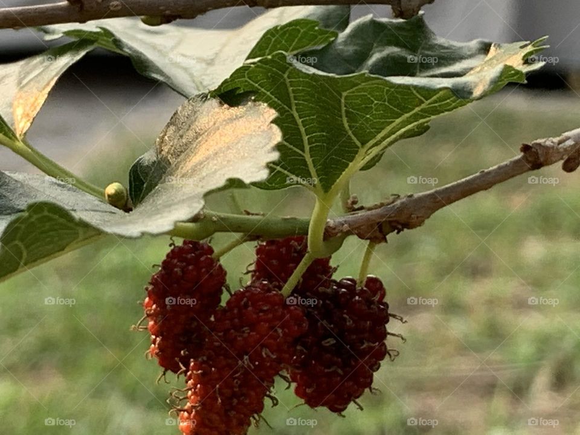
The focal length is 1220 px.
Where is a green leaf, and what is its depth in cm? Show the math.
Position in the image: (367, 98)
Edge pixels: (226, 101), (538, 43)
Apparent span = √((538 − 226)² + (101 − 43)²) = 317 px
Real span ≈ 4.9 cm
Distance = focal length × real span ÷ apparent span = 1220 × 4.9 ÷ 317 = 18.9 cm
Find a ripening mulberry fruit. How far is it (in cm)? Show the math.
Position in the image: (341, 343)
Edge pixels: (318, 406), (369, 277)
Apparent span = √((369 − 318)² + (406 − 277)²) = 139 px
Real span ≈ 2.3 cm
Distance = focal length × real span ÷ apparent span = 1220 × 2.3 ÷ 139 = 20.2 cm
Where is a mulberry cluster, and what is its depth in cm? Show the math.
Position in the image: (183, 303)
Edge pixels: (166, 370), (197, 241)
Apparent span = √((197 − 166)² + (370 − 241)²) = 133 px
Real span ≈ 2.1 cm
Distance = focal length × real span ÷ apparent span = 1220 × 2.1 ÷ 133 = 19.3 cm
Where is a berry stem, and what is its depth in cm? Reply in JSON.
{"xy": [298, 274], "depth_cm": 19.3}
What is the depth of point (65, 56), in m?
0.225
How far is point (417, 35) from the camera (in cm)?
21.6
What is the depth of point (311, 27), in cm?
21.2
